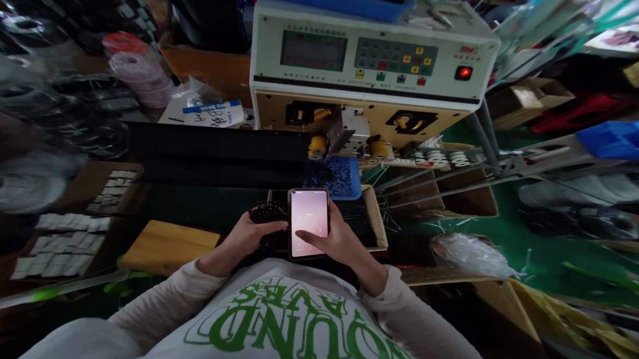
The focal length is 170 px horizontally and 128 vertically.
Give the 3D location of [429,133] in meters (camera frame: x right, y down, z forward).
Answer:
(0.260, -0.146, 0.467)

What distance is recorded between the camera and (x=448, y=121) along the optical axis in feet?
1.386

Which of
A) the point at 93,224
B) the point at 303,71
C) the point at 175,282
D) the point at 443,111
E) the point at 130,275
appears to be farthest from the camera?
the point at 93,224

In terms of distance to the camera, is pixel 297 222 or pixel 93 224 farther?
pixel 93 224

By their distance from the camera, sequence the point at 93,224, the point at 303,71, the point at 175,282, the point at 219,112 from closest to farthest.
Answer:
the point at 175,282 < the point at 303,71 < the point at 219,112 < the point at 93,224

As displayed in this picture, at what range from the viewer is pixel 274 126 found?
15.91 inches

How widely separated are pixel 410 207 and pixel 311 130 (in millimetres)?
1140

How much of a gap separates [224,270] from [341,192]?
41.1cm

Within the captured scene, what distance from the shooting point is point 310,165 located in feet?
1.897

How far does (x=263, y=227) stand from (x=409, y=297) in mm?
244

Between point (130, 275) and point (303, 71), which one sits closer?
point (303, 71)

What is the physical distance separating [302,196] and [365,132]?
0.205 metres

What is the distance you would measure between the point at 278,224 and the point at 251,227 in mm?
43

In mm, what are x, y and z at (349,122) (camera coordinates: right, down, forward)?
(52, -136, 330)

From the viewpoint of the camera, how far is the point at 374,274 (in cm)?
25.4

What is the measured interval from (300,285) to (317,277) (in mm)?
76

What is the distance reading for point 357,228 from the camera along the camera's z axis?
0.747 m

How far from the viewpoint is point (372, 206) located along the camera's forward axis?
742mm

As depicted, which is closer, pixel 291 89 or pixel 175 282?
pixel 175 282

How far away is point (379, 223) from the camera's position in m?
0.707

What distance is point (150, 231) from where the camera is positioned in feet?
2.124

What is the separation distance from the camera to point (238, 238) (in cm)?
24.5

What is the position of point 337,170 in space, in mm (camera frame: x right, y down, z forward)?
(56, -39, 592)
